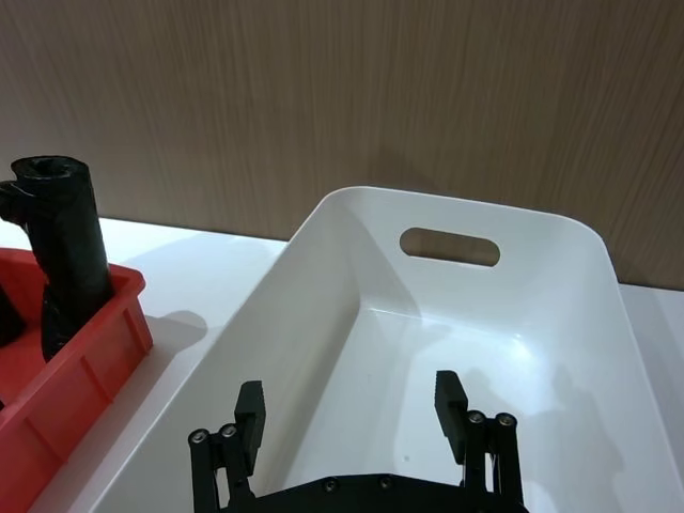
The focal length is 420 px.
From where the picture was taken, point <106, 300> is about 298 millimeters away.
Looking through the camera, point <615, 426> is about 193 millimeters away.
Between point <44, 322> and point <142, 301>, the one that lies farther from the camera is point <142, 301>.
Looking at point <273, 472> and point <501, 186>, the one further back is point <501, 186>.
